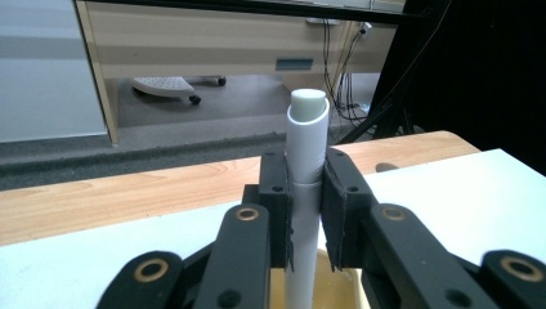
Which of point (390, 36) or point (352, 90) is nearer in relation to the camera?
point (390, 36)

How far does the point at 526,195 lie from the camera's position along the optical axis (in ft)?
1.385

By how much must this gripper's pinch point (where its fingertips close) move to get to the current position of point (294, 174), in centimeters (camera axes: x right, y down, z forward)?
(-0.2, -0.1, -1.6)

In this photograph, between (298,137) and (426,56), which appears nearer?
(298,137)

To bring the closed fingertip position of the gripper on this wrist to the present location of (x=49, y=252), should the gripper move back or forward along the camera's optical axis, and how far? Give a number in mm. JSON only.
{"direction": "forward", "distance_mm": 132}

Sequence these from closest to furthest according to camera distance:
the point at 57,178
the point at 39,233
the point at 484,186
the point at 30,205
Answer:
the point at 39,233
the point at 30,205
the point at 484,186
the point at 57,178

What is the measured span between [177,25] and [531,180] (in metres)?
1.196

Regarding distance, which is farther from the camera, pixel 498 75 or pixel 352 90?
pixel 352 90

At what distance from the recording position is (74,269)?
238mm

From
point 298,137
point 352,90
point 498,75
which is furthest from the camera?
point 352,90

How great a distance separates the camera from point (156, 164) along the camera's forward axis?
1.247 meters

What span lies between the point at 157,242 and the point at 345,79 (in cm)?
157.1

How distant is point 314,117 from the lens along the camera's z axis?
0.090 meters

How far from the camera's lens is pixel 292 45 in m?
1.375

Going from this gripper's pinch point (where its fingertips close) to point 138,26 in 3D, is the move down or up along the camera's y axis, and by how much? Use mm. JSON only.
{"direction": "up", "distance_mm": 504}

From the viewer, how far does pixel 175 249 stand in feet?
0.878

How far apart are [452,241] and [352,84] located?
152.0 centimetres

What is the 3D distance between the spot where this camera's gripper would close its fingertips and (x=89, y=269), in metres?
0.231

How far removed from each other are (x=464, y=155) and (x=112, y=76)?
1236 millimetres

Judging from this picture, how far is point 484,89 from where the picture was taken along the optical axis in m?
1.242

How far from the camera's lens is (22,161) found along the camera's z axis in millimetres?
1129

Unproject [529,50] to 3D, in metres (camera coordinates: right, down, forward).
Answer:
(0.988, -0.400, 1.071)

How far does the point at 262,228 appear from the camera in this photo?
0.217ft

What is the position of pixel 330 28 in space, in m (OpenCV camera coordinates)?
(0.282, -0.624, 1.383)

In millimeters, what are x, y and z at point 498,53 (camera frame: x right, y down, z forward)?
(952, -428, 1171)

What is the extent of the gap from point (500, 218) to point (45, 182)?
1.383 meters

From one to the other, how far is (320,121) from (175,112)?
5.329 ft
